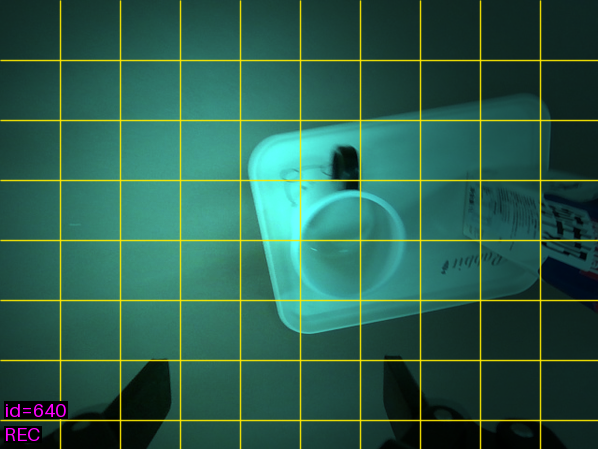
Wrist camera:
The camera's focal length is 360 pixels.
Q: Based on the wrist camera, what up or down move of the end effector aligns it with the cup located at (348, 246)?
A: Up by 2.2 cm.
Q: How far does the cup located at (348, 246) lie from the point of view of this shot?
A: 39.4 cm.
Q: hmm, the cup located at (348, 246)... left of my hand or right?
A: Right.
